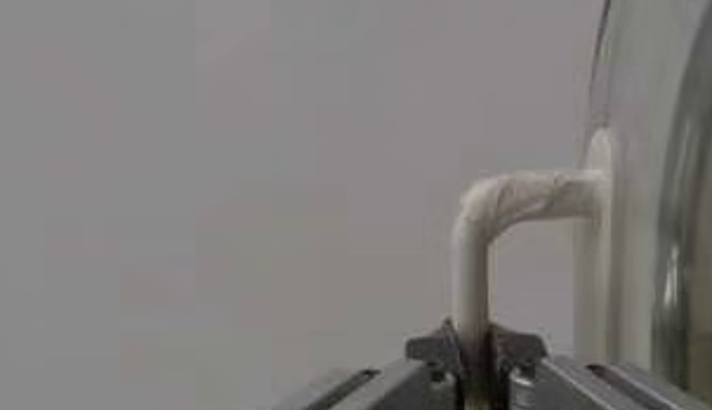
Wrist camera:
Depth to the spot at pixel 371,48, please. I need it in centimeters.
The depth is 58.7 cm.

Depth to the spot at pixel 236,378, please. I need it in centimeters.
The depth is 57.2 cm.

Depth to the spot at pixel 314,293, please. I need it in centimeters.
The depth is 57.5 cm.

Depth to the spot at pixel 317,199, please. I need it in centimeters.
The depth is 58.1 cm.

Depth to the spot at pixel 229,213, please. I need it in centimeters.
The depth is 58.4 cm.

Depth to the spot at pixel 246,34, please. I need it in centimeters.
The depth is 59.5 cm.

